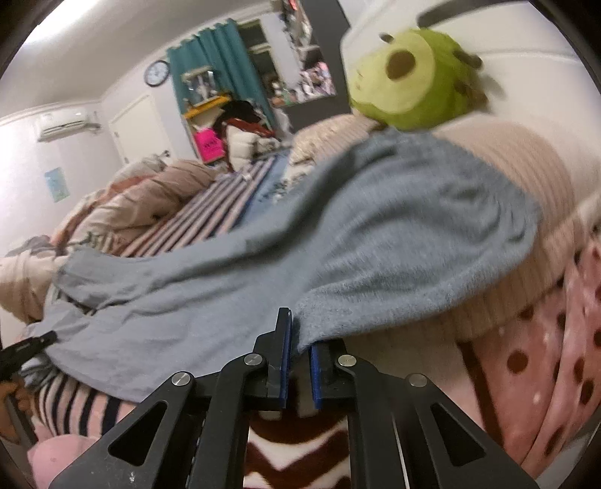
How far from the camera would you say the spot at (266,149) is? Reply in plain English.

Around 1.834 metres.

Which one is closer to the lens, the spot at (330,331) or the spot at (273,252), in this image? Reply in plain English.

the spot at (330,331)

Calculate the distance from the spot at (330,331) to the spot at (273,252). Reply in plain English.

About 0.193 metres.

